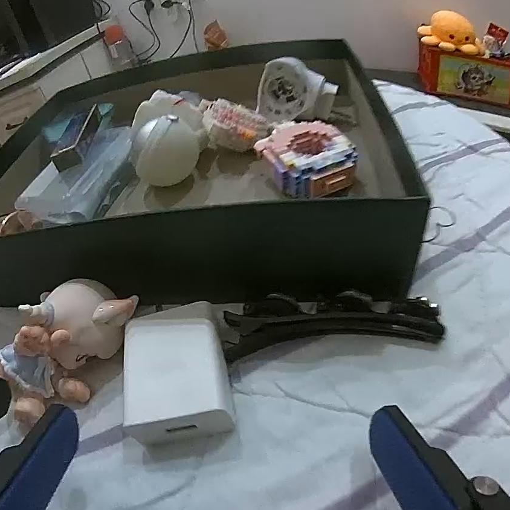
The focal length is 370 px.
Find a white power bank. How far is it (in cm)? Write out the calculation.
Location: (176, 374)
Edges: (123, 383), (225, 365)
Apparent span = √((225 - 123)² + (383 - 365)²) = 104 px
True span ≈ 4.0 cm
Distance = focal length × true span / apparent span = 370 × 4.0 / 104 = 14.2 cm
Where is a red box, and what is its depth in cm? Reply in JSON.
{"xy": [485, 80], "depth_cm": 76.0}
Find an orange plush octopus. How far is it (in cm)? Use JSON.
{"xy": [448, 30], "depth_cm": 70.1}
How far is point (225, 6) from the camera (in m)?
1.00
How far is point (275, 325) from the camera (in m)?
0.15
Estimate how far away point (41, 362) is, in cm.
15.2
